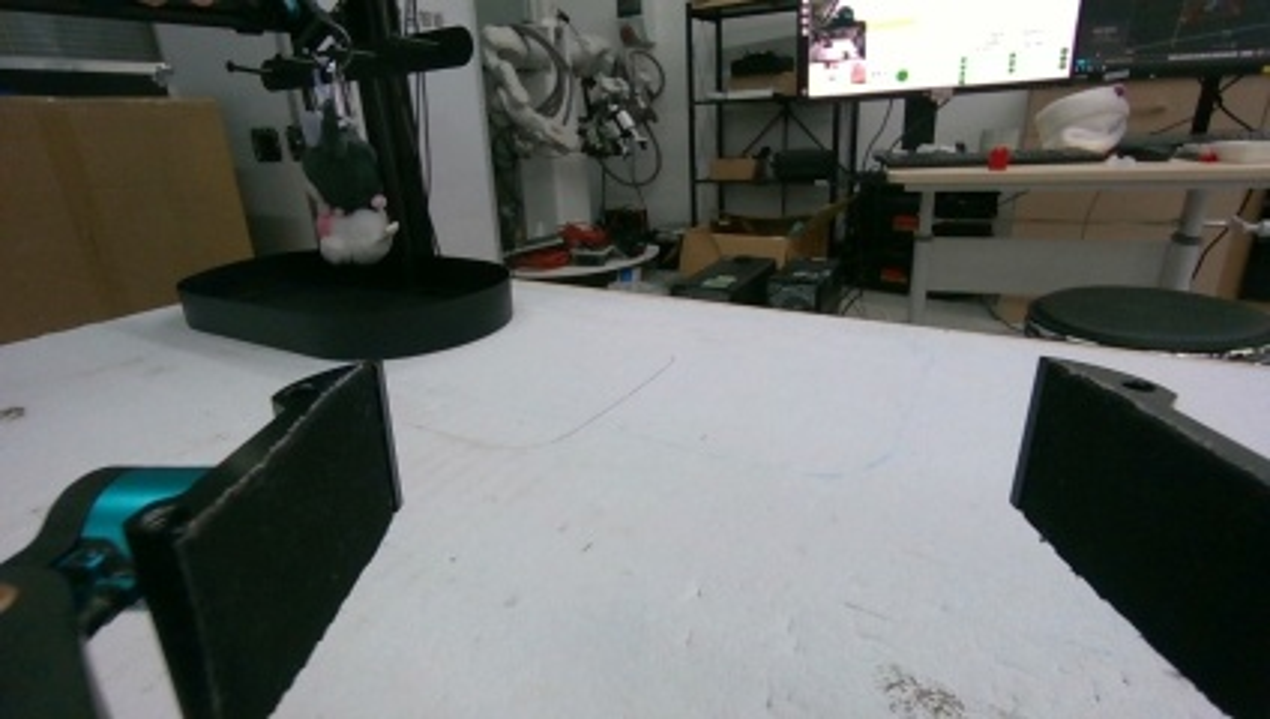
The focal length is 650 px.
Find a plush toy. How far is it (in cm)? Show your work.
Pixel: (342, 163)
Edges: (332, 102), (362, 261)
Size in the image = √((362 - 332)² + (261 - 102)²) = 162 px
Actual size ≈ 12.0 cm
Depth = focal length · actual size / size in the image = 650 · 12.0 / 162 = 48.1 cm
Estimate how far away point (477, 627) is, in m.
0.185
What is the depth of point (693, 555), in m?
0.210
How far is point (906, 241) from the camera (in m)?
2.621
